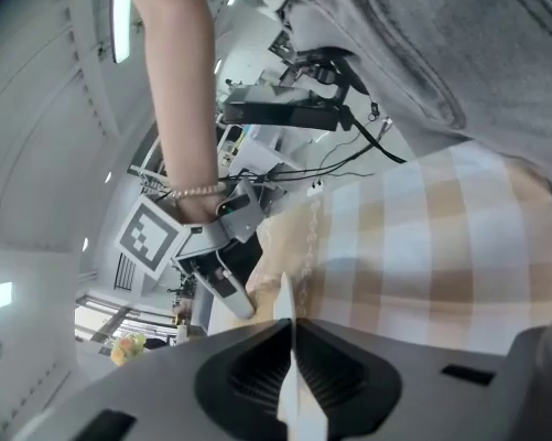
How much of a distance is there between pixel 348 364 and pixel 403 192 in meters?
0.150

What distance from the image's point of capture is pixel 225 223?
18.3cm

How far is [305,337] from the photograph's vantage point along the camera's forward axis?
88 mm

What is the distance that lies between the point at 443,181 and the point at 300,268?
0.183 meters

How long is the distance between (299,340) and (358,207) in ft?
0.475

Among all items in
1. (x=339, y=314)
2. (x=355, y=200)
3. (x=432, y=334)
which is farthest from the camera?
(x=355, y=200)

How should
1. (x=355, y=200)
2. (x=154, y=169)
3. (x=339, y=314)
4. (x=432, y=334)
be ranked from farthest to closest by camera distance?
(x=154, y=169) → (x=355, y=200) → (x=339, y=314) → (x=432, y=334)

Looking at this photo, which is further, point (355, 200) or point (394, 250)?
point (355, 200)

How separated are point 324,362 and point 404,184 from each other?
16.2 centimetres

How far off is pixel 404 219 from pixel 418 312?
3.09 inches

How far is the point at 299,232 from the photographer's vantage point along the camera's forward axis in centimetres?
24.2

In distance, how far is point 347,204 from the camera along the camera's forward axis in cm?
18.6

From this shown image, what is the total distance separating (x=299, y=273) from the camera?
0.206m

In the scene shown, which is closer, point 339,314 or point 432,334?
point 432,334

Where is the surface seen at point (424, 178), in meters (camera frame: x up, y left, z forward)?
(0.042, -0.133, 0.116)

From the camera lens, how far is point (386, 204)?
0.142 metres

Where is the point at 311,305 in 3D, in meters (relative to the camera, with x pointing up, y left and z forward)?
(-0.096, -0.038, 0.169)

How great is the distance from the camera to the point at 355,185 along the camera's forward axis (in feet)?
0.612

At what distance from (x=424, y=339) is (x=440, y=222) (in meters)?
0.090

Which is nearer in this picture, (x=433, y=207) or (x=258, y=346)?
(x=258, y=346)

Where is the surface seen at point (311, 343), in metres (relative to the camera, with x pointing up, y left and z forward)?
(-0.073, -0.020, 0.082)

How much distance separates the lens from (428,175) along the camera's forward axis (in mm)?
114

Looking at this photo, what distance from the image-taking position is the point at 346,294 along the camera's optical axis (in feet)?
0.463
